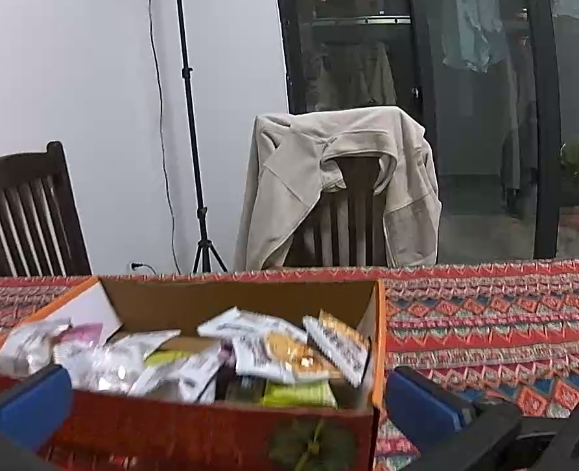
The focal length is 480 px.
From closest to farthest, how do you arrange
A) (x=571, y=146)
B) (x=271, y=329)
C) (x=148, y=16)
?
(x=271, y=329)
(x=148, y=16)
(x=571, y=146)

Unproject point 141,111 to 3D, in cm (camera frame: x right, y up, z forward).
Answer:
(-56.3, 48.2, 175.9)

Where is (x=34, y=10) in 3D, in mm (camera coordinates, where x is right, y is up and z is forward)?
(-686, 638, 1098)

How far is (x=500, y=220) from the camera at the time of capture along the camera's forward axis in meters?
2.249

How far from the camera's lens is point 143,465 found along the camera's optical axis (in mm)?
317

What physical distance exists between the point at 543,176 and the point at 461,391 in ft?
6.290

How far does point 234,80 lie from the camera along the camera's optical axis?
186.9 cm

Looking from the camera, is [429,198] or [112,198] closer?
[429,198]

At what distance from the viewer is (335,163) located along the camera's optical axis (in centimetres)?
134.2

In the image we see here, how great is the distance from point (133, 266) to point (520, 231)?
1.794 metres

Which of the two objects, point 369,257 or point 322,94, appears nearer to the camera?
point 369,257

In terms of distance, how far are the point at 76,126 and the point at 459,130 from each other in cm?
171.5

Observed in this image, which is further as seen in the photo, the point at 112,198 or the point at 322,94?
the point at 322,94

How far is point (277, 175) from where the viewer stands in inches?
52.55

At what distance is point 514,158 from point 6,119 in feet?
6.901

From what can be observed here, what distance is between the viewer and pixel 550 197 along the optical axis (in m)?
1.991

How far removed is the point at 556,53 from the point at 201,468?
220.2 cm

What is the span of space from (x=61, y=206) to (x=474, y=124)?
1867mm

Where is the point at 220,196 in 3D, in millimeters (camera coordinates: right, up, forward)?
(-277, 159, 1941)

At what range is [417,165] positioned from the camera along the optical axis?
1.283m

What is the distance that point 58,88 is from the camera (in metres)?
1.231

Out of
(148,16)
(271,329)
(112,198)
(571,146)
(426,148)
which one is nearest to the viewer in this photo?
(271,329)

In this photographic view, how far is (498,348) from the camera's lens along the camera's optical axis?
45.6 centimetres
